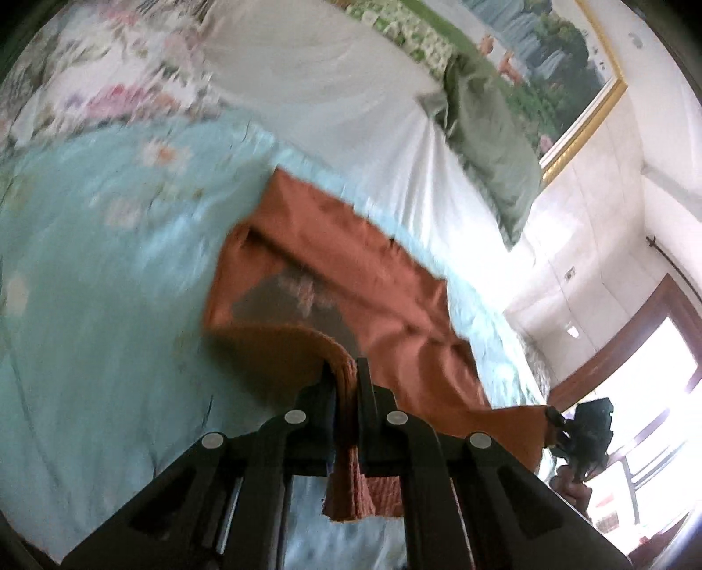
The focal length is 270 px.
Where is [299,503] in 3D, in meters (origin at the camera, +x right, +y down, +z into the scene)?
(-0.034, 0.151, 0.154)

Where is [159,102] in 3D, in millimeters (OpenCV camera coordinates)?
(-314, -326, 287)

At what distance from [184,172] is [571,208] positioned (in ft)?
5.305

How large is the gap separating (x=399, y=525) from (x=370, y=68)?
0.773m

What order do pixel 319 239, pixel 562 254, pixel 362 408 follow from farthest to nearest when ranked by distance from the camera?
pixel 562 254 → pixel 319 239 → pixel 362 408

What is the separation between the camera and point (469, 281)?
954mm

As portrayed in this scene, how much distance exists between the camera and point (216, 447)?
6.2 centimetres

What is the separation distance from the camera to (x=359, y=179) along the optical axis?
641 mm

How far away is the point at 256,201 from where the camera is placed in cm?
37.4

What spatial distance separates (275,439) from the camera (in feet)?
0.221

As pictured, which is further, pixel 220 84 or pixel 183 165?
pixel 220 84

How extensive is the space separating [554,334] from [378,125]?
86.87 inches

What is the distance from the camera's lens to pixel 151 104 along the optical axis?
0.896 feet

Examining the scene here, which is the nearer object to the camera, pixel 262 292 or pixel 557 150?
pixel 262 292

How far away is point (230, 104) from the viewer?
45.8cm

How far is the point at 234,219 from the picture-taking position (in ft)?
1.047

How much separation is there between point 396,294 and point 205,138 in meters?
0.441

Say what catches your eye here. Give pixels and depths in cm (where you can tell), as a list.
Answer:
- light blue floral quilt (110, 263)
- gold-framed landscape painting (544, 66)
- green pillow (487, 145): 60.0 cm
- window (636, 417)
- white sheet (360, 101): 49.9 cm
- orange-brown garment (351, 263): 42.6 cm
